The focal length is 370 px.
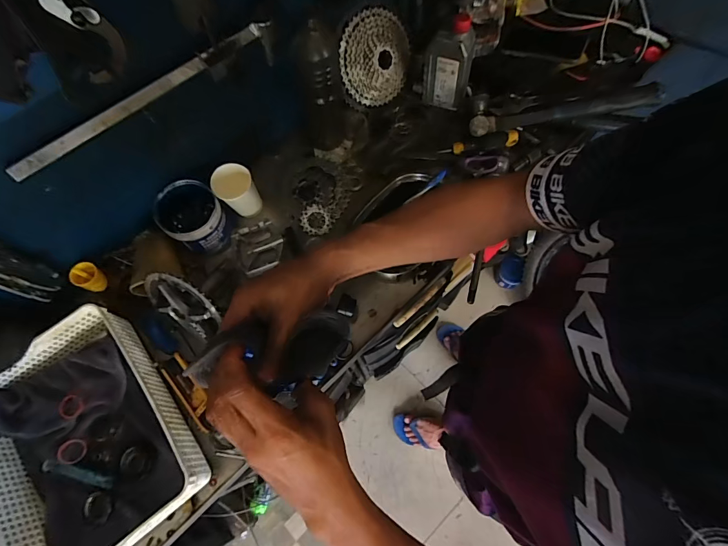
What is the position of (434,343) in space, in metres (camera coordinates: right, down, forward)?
(0.268, 0.270, 1.433)

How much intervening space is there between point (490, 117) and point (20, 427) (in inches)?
36.13

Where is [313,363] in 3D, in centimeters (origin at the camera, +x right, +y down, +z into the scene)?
(-4.4, 7.9, 32.7)

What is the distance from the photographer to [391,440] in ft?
4.434

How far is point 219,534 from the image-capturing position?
1199 mm

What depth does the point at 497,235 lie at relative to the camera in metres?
0.430

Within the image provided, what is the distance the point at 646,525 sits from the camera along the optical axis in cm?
20.3

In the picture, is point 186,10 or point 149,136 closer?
point 186,10

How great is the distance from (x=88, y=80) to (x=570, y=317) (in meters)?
0.581

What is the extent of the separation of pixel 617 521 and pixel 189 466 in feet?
1.601

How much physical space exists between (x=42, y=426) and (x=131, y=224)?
0.334 metres

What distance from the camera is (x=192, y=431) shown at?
569mm

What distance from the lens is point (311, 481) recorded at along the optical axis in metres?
0.301

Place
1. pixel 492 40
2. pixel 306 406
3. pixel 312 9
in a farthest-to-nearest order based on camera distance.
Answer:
pixel 492 40 > pixel 312 9 > pixel 306 406

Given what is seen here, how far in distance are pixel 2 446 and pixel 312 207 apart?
1.957 ft

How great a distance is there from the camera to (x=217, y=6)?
0.502 meters

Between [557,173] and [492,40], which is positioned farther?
[492,40]

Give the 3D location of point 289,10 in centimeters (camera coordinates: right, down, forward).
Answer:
(-11.6, -40.8, 58.1)

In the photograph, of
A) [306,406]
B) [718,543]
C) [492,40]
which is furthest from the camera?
[492,40]

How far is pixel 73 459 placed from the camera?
555 millimetres

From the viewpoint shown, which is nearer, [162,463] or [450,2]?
[162,463]

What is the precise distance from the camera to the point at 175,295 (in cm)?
56.9

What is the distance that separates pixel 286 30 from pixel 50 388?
672 mm
